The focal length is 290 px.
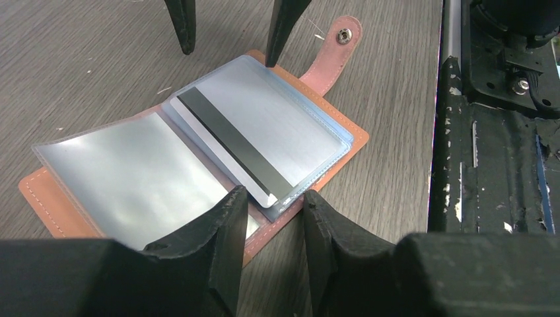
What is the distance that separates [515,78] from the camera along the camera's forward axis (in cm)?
21.1

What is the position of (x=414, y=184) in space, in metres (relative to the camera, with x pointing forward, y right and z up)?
(0.169, 0.080, -0.014)

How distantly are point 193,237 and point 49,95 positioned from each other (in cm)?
15.7

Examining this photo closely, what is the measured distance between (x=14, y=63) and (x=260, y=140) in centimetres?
16.6

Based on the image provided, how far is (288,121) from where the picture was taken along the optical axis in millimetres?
171

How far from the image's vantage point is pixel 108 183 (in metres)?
0.128

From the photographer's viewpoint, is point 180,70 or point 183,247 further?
point 180,70

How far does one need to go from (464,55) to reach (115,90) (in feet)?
0.844

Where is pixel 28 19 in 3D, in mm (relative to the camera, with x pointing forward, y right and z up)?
(198, -176, 99)

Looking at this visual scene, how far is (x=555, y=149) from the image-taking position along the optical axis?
7.34 inches

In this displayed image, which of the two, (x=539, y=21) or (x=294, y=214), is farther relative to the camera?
(x=539, y=21)

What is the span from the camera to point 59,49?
0.618 feet

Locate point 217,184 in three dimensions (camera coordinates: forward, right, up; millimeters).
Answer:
(147, -32, -12)

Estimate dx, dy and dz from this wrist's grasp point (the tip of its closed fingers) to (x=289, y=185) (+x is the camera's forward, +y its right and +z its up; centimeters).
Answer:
(0.1, 0.8, 0.5)

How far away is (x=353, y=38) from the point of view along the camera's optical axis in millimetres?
187

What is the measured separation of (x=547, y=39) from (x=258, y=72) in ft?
0.755

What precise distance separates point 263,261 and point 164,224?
0.164ft

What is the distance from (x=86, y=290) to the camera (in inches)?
1.21

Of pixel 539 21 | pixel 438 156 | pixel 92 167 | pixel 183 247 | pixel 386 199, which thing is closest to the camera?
pixel 183 247

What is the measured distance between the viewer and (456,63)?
22.4cm

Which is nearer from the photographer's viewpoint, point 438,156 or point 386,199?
point 386,199

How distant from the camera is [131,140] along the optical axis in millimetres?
144

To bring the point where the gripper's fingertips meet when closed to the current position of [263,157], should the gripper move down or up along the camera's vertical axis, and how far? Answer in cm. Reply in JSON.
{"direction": "up", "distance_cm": 1.9}

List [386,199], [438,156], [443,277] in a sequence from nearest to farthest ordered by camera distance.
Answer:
[443,277] < [386,199] < [438,156]

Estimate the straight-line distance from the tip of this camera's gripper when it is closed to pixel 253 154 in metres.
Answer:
0.025

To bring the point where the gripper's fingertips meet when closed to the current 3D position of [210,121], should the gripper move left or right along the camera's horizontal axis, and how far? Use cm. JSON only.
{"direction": "left", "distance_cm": 3.6}

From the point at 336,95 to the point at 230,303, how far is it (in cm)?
14.8
